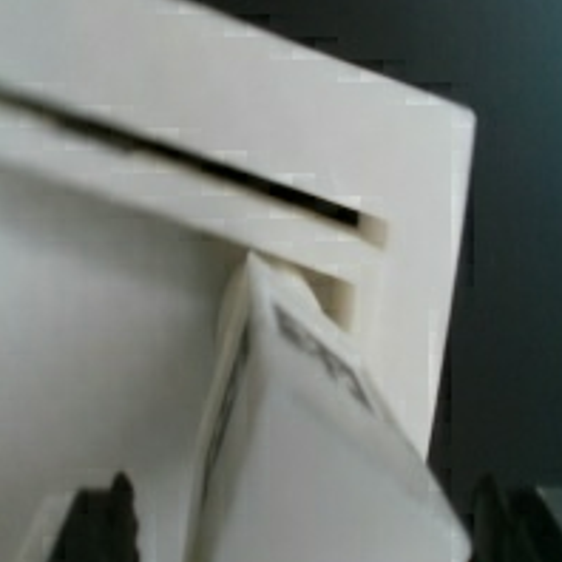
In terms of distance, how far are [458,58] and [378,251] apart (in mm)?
54

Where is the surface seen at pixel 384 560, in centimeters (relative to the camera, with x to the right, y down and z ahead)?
(1.4, 2.1, 6.0)

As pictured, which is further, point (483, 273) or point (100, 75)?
point (483, 273)

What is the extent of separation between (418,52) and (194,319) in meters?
0.087

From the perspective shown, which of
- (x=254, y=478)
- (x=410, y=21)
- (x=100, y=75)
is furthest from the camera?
(x=410, y=21)

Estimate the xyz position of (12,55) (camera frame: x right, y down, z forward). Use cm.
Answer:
(-6.4, -3.0, 10.6)

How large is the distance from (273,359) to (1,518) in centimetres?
12.8

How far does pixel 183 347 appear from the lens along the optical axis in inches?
5.72

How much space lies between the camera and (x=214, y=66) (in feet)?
0.363

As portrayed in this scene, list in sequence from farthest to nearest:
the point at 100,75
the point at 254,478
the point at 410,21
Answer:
1. the point at 410,21
2. the point at 100,75
3. the point at 254,478

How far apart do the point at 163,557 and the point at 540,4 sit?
162 millimetres

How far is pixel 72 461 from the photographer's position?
5.72 inches

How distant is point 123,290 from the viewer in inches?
5.57

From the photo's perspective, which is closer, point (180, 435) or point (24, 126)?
point (24, 126)

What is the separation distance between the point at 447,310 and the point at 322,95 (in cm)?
4.8

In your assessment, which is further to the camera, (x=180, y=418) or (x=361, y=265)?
(x=180, y=418)

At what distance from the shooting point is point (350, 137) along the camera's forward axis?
116 mm

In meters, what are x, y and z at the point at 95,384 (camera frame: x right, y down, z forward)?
(-0.060, 0.019, 0.144)

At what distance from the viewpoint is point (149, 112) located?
0.110 meters

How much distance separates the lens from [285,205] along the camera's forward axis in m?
0.119

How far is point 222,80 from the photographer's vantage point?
111mm

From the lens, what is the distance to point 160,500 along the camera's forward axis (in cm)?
15.0
